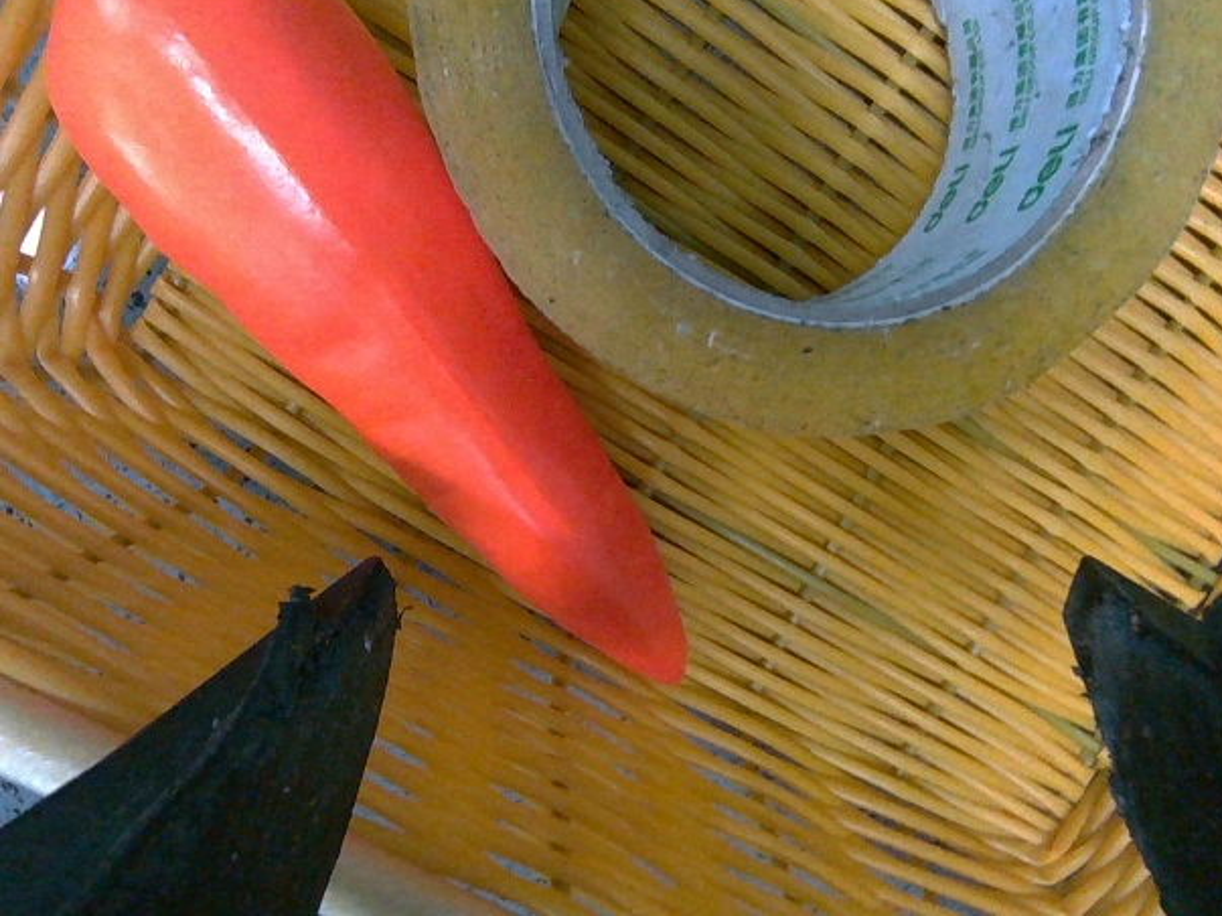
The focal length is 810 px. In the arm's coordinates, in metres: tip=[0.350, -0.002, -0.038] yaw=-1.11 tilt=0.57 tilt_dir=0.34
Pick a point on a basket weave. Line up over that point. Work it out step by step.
Basket weave: at (876, 744)
Spot straight below the gripper: (671, 545)
Offset right in the image ≈ 0.045 m
Offset up in the image ≈ -0.042 m
Image right, in the arm's axes = (cos(yaw), sin(yaw)) = (cos(-1.11), sin(-1.11)) = (0.445, -0.896)
Image up, in the arm's axes = (-sin(yaw), cos(yaw)) = (0.896, 0.445)
Move = offset right * image right + offset up * image up = 0.045 * (0.445, -0.896) + (-0.042) * (0.896, 0.445) = (-0.018, -0.059) m
Goal = tip + move = (0.350, -0.002) + (-0.018, -0.059) = (0.332, -0.061) m
Distance to move = sqrt((-0.018)^2 + (-0.059)^2) = 0.062 m
Lined up to begin with (within 0.02 m)? 0.062 >= 0.02, so no
